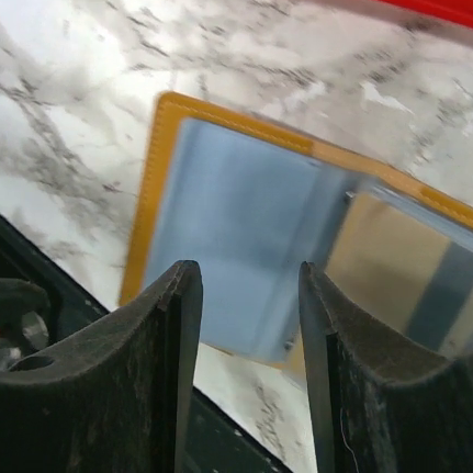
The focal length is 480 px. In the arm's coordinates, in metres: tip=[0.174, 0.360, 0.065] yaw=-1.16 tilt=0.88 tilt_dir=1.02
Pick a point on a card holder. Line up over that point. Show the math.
Card holder: pixel (263, 199)
Going straight down, the gripper lands at: (306, 247)
Gap right in the image: about -0.014 m
Gap up in the image: about 0.019 m
Image right, in the arm's axes = (cos(yaw), sin(yaw)) = (cos(-1.16), sin(-1.16)) = (0.399, -0.917)
Image up, in the arm's axes = (-sin(yaw), cos(yaw)) = (0.917, 0.399)
Move = gap right * image right + gap up * image up = -0.014 * (0.399, -0.917) + 0.019 * (0.917, 0.399) = (0.012, 0.020) m
New position = tip + move = (0.174, 0.360) + (0.012, 0.020) = (0.186, 0.380) m
Distance to move = sqrt(0.012^2 + 0.020^2) = 0.023 m
Lined up to begin with (within 0.02 m)? 0.023 >= 0.02, so no
